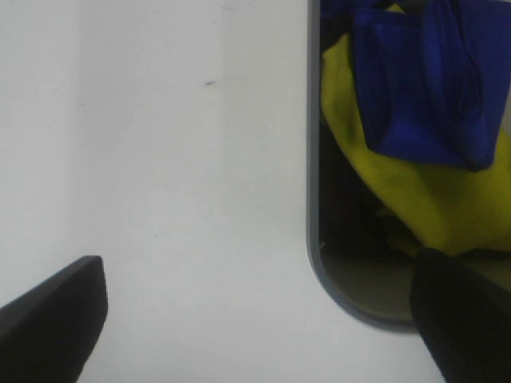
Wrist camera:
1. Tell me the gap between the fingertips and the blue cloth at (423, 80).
roughly 11.0 inches
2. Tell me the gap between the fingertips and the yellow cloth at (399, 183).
roughly 10.1 inches
